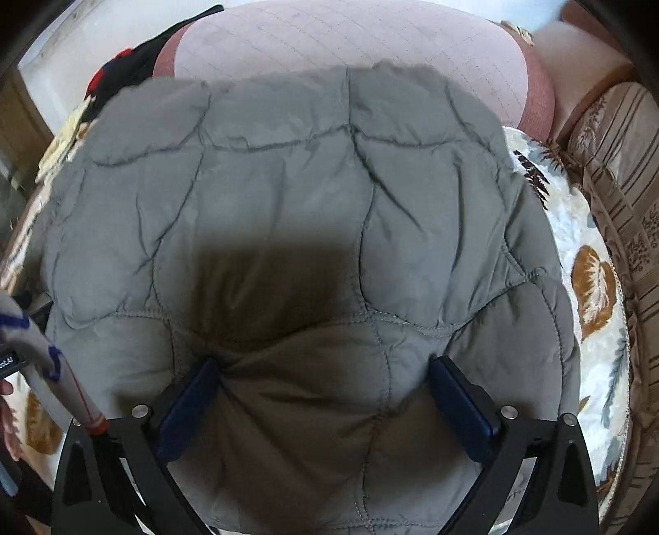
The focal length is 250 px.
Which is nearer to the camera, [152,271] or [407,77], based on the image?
[152,271]

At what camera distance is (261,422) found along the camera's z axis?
0.296 feet

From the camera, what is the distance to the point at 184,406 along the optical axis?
0.234 ft

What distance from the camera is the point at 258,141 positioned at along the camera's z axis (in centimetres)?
11.1

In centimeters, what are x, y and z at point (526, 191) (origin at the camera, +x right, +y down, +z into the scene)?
(13.8, -6.4, 12.5)

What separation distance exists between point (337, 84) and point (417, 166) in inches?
3.25

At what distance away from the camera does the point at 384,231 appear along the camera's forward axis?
10.1 cm

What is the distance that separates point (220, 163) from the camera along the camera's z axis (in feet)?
0.348

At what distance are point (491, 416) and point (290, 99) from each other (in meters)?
0.180

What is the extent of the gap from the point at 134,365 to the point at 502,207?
0.684 feet

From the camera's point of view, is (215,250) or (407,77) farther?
(407,77)

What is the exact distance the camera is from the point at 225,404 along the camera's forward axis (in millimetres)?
95

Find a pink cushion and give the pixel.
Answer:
(350,37)

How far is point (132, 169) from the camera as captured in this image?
3.90 inches

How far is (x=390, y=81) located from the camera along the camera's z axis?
12.6 centimetres

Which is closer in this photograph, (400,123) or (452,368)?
(452,368)

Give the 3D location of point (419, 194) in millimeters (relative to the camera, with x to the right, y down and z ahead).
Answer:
(43, -41, 105)

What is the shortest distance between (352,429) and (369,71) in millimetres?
214

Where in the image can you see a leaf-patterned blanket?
(593, 280)
